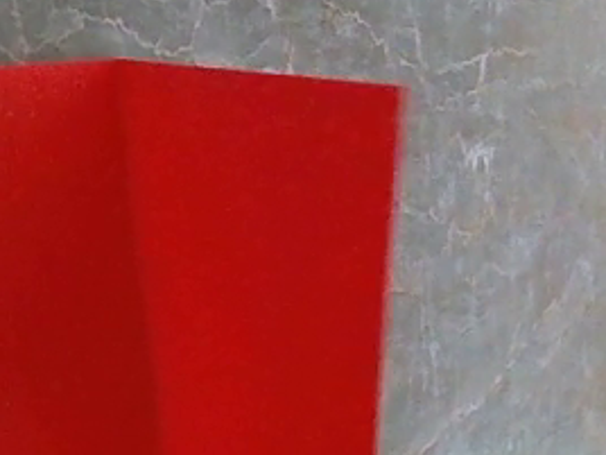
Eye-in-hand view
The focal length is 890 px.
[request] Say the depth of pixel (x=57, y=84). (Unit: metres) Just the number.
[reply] 0.127
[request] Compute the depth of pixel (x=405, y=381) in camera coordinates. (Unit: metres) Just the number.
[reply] 0.264
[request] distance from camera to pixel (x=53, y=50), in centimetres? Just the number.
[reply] 13.6
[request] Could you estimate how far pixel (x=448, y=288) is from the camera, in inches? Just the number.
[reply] 11.4
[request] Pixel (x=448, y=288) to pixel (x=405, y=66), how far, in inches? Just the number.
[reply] 3.1
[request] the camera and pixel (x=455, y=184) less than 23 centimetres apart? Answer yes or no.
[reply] No
